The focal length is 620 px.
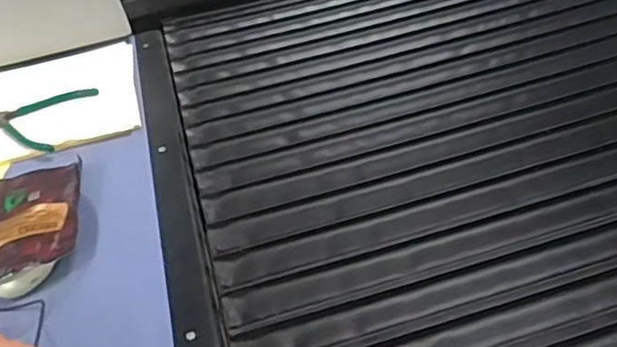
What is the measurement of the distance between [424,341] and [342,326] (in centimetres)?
7.1

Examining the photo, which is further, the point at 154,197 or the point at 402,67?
the point at 402,67

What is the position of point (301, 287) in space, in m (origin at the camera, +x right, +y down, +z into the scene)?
(-0.007, 0.105, 0.565)

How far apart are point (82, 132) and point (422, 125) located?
41.5cm

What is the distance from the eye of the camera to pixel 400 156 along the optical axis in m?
0.673

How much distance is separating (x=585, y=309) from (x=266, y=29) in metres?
0.624

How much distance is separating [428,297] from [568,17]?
0.528 m

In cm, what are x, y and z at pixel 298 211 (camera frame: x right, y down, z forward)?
(-1.0, 3.9, 64.1)

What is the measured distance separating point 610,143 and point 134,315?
0.537 meters

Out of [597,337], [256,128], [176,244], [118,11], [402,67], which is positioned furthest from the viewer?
[118,11]

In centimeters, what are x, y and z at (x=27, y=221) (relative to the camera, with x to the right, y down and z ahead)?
(-29.4, 5.0, 64.9)

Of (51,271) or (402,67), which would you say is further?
(402,67)

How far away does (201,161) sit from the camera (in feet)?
2.329

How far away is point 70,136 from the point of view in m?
0.765

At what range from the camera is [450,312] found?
522 millimetres

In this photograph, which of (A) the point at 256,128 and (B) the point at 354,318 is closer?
(B) the point at 354,318

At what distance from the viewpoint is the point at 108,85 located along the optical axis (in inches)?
33.28

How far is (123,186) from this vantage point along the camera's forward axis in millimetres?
686

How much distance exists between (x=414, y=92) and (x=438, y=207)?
209 mm

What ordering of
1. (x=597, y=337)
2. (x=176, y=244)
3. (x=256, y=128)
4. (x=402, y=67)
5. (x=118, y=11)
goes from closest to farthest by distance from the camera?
(x=597, y=337)
(x=176, y=244)
(x=256, y=128)
(x=402, y=67)
(x=118, y=11)

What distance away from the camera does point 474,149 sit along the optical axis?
67.9 centimetres

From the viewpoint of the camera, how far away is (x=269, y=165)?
69.7 centimetres

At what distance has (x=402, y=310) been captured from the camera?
0.528 m
